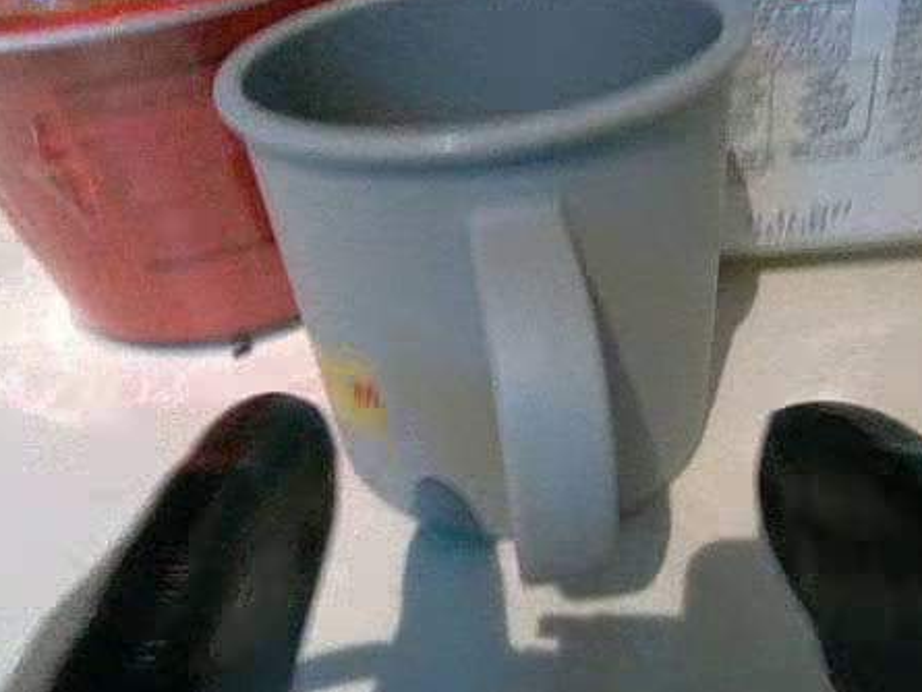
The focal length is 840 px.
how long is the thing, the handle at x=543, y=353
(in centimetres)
4.6 centimetres.
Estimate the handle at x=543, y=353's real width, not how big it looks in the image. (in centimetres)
1.3 centimetres.
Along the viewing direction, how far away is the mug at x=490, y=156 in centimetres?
10.1 centimetres.
